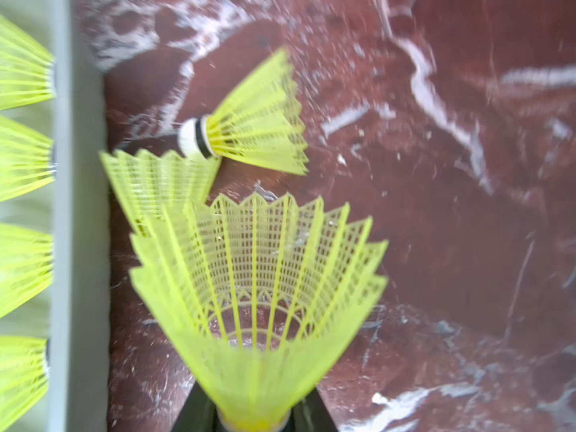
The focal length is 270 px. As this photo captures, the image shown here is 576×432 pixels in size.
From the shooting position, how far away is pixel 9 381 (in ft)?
0.392

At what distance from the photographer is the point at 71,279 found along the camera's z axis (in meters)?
0.106

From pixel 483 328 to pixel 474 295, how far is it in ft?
0.060

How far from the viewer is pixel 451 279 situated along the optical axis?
180 mm

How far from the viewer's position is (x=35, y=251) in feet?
0.439

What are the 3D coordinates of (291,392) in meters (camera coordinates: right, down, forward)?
(0.000, 0.036, 0.059)

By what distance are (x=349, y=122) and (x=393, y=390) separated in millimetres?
159

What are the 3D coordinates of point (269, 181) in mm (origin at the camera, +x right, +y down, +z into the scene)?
(-14, -22, 183)

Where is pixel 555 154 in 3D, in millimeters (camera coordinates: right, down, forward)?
(167, -36, 196)

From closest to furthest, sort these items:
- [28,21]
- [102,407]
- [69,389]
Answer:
[69,389], [102,407], [28,21]

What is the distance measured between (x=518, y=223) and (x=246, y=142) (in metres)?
0.174

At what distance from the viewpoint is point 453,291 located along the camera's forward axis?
0.179 metres

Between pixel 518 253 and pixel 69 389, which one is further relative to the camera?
pixel 518 253

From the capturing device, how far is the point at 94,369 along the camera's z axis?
127mm

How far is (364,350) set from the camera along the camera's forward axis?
6.68 inches

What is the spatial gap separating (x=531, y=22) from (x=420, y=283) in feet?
0.607

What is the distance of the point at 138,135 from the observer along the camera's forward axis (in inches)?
7.15

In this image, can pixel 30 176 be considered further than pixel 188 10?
No

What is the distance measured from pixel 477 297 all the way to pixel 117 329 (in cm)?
22.6

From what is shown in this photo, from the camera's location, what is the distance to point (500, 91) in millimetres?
201

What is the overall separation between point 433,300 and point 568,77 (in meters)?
0.165

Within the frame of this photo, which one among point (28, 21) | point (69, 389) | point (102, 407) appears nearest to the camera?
point (69, 389)
